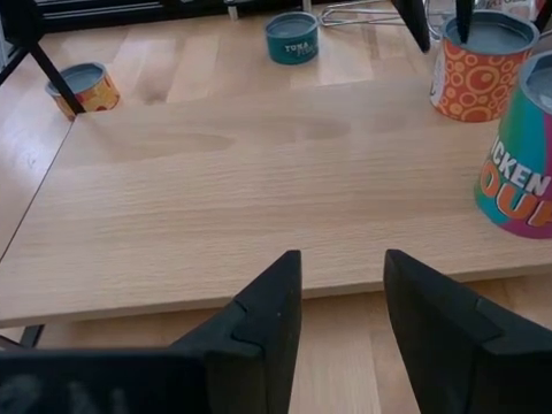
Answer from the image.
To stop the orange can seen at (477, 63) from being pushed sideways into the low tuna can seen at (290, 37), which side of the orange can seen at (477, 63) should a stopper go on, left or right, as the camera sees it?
left
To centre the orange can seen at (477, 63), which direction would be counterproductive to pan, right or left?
left
